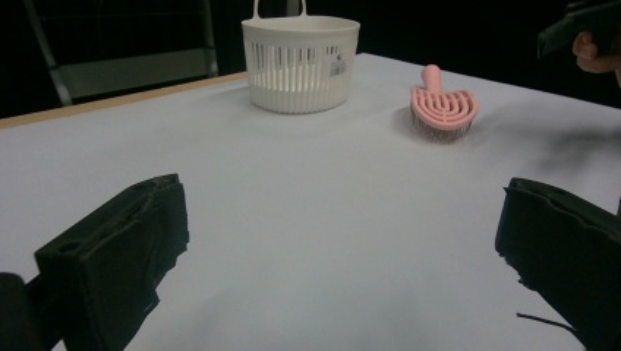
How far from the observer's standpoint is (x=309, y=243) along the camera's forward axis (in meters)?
0.22

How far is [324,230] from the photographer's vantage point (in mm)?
231

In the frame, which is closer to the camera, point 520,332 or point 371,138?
point 520,332

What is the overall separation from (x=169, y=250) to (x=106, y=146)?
0.30 m

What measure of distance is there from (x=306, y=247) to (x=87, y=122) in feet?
1.06

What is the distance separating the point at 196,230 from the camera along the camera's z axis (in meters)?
0.23

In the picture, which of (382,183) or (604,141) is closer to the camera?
(382,183)

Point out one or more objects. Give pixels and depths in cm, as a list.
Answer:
- white slatted basket (299, 62): 37.1 cm
- pink hairbrush (443, 110): 36.4 cm

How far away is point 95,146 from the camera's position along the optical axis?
12.66 inches

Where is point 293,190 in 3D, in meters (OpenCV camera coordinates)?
(-0.014, 0.013, 0.270)

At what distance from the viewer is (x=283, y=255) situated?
8.22 inches

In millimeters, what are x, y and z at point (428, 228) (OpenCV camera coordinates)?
(88, 40, 237)

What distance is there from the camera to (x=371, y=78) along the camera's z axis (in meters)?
0.57

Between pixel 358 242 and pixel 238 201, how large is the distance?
10.1cm

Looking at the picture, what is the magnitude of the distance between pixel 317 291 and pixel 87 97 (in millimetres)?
1828

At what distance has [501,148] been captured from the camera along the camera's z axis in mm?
354

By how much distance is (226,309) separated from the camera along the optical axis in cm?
17.4

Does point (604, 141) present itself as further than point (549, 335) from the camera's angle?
Yes
